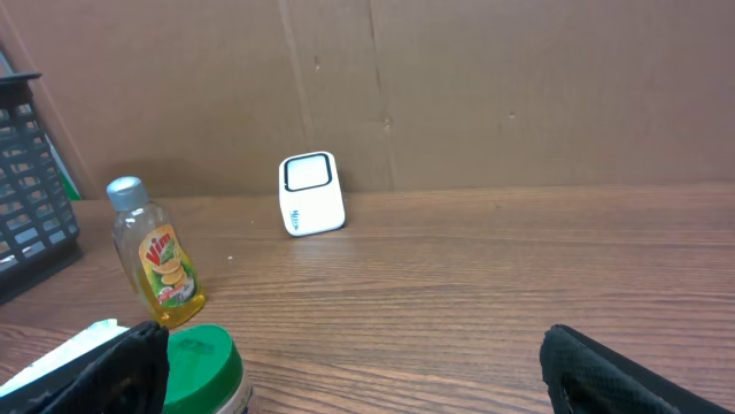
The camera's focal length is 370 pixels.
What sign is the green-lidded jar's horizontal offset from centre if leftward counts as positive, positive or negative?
Positive

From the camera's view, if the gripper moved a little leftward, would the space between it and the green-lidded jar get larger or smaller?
Smaller

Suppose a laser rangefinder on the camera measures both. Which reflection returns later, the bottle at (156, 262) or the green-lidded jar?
The bottle

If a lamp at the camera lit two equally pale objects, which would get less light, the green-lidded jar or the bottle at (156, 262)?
The bottle

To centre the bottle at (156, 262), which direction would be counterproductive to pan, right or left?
Right

